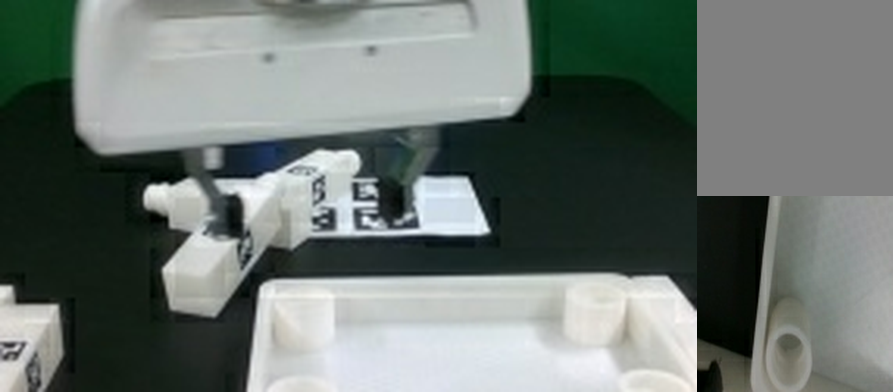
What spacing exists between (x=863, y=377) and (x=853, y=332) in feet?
0.09

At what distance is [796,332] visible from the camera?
0.16 metres

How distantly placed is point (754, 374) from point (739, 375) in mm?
24

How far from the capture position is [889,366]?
0.626ft

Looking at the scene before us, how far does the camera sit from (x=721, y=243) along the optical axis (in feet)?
0.56

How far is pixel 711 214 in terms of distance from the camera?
0.17 meters

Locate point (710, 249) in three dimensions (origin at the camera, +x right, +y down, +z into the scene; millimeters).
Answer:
(-66, -19, 172)

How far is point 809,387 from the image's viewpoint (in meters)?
0.18

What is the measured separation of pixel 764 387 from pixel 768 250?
0.198 ft

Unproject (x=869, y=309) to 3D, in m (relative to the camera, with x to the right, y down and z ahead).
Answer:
(0.061, 0.007, 0.179)

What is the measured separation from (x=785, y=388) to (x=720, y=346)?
0.06 meters

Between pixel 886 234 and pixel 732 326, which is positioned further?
pixel 732 326

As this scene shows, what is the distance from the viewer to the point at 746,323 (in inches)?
7.30

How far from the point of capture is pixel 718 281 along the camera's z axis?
17.8 cm

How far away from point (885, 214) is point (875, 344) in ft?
0.20

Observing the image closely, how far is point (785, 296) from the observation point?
17.7 centimetres

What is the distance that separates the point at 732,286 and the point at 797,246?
0.06 meters

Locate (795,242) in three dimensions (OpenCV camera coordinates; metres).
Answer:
(0.000, -0.022, 0.167)

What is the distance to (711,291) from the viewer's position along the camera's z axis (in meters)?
0.18

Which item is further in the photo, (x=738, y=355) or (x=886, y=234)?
(x=738, y=355)
